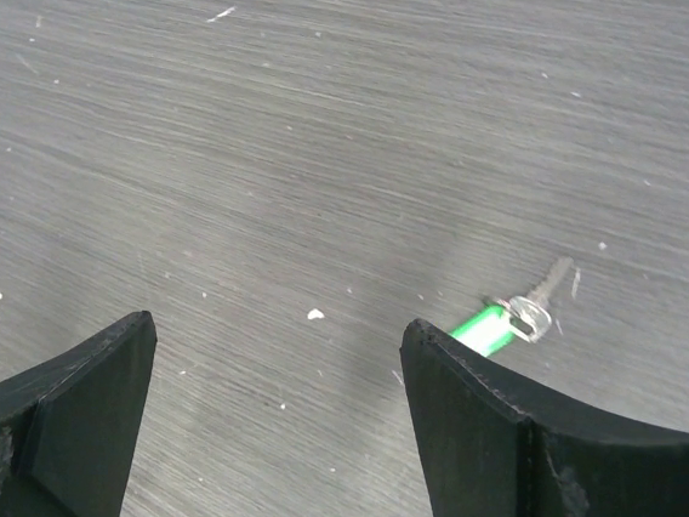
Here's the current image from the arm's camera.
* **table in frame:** Y
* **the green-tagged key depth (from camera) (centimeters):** 31
